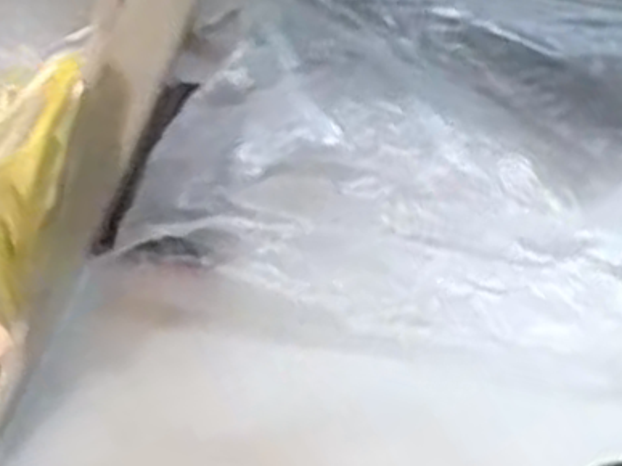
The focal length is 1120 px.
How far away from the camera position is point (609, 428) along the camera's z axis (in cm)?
59.9

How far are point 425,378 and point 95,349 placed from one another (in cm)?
18.4

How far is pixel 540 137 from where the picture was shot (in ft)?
2.28

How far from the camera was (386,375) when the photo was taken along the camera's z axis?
618 mm

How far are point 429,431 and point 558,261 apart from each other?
4.91 inches

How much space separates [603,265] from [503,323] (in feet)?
0.22

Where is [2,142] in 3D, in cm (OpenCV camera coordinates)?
(-16.2, -4.8, 62.6)

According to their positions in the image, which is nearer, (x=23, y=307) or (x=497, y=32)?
(x=23, y=307)

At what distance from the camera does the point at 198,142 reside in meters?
0.68

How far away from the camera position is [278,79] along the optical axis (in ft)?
2.27

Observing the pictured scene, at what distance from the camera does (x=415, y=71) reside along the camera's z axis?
711 mm

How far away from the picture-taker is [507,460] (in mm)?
589

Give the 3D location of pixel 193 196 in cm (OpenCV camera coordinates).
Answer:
(-6.5, -2.0, 64.5)

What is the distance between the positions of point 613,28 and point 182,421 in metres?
0.36

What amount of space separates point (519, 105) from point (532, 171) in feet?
0.17

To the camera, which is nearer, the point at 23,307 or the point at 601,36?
the point at 23,307

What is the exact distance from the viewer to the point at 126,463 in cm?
60.7

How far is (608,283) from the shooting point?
0.63 m

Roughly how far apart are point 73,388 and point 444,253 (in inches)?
8.67

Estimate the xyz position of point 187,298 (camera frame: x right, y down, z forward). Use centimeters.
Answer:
(-7.0, 3.8, 65.7)
